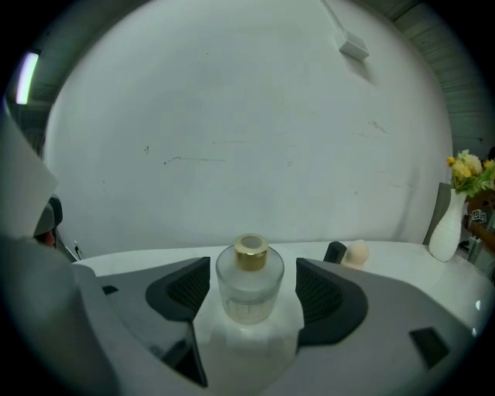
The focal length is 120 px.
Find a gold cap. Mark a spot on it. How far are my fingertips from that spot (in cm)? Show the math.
Where the fingertips would meet: pixel (241, 253), depth ≈ 10.7 cm
Gold cap: pixel (250, 247), depth ≈ 9.2 cm
Ahead = object depth − fingertip depth = 9.2 − 10.7 = -1.5 cm
Right of the fingertips ≈ 0.8 cm
Down from the fingertips ≈ -1.3 cm
Distance = √(ahead² + right² + down²) = √((-1.5)² + 0.8² + (-1.3)²) = 2.1 cm
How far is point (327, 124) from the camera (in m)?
0.192
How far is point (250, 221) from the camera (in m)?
0.245
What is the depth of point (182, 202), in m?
0.239
